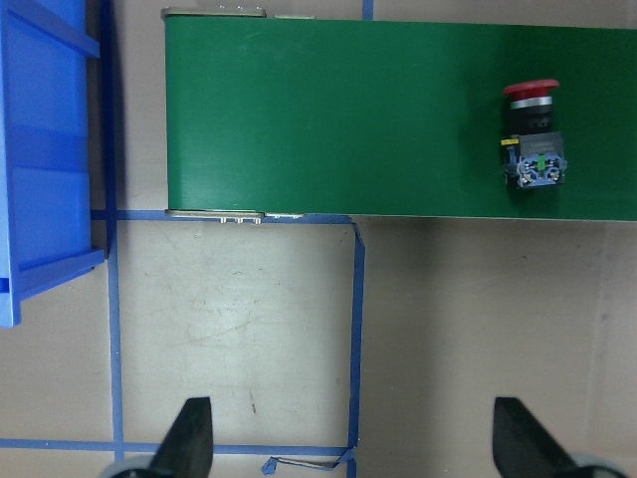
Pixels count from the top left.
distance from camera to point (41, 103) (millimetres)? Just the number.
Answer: 352
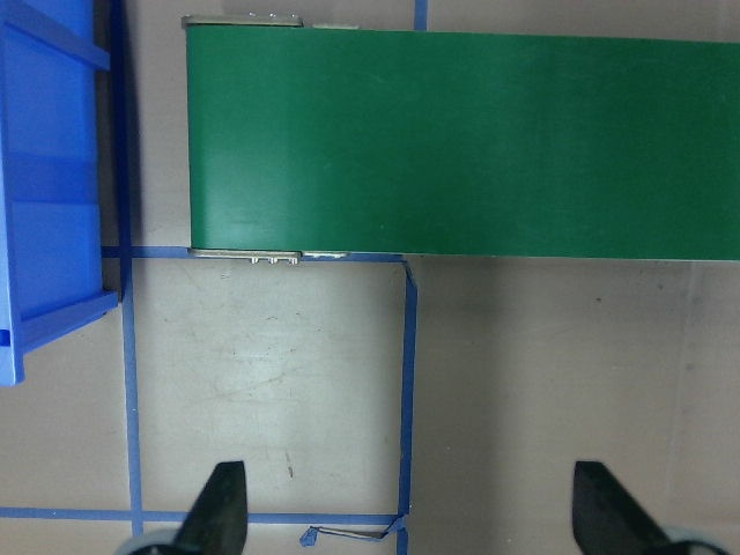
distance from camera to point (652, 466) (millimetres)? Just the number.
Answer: 483
